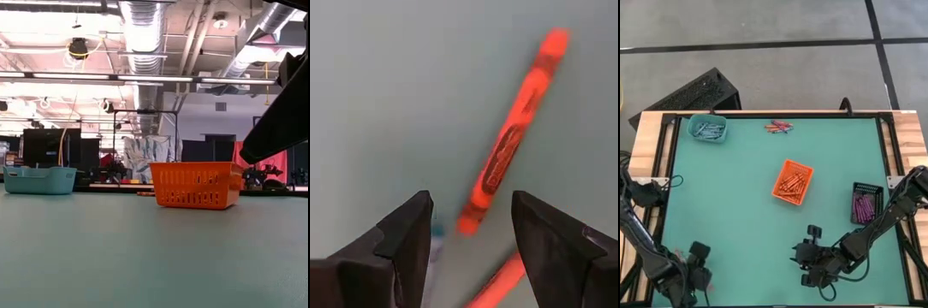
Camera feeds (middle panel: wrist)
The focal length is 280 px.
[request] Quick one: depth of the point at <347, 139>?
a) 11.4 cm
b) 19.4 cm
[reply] a
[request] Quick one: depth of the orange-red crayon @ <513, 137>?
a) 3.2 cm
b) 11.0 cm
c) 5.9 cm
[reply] b
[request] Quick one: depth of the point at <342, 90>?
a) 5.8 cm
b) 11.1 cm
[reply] b
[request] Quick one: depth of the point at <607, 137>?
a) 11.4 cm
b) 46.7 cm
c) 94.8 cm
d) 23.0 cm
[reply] a
